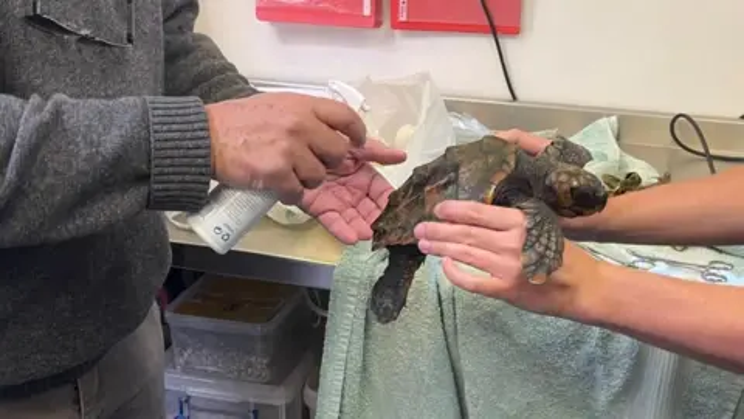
- How much length does the turtle shell at (444, 185) have?
A: 11 cm B: 16 cm
- B
- Can you tell how far the white plastic bag is from the camera?
A: 188 cm B: 123 cm C: 288 cm D: 80 cm
- A
